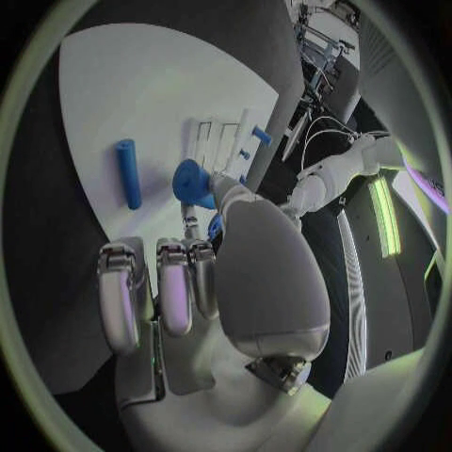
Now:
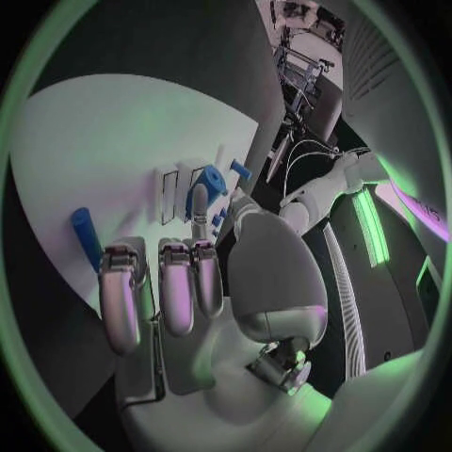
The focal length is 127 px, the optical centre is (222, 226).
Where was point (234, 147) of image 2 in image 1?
[256, 113]
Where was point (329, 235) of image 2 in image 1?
[342, 223]
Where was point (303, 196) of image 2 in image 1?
[321, 171]
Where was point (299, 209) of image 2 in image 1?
[317, 183]
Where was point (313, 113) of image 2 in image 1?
[332, 93]
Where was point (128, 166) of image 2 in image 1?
[170, 109]
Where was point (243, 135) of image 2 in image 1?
[265, 103]
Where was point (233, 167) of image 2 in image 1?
[254, 132]
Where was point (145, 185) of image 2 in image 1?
[182, 131]
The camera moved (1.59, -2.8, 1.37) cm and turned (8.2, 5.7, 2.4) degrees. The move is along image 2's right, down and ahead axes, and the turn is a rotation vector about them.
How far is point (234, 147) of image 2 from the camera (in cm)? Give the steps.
Match in image 1: (256, 113)
Lens distortion: too large to triangulate
Depth by eye ≈ 21.6 cm
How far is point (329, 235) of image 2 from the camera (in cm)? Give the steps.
Match in image 1: (342, 223)
Lens distortion: too large to triangulate
Depth by eye ≈ 271.0 cm
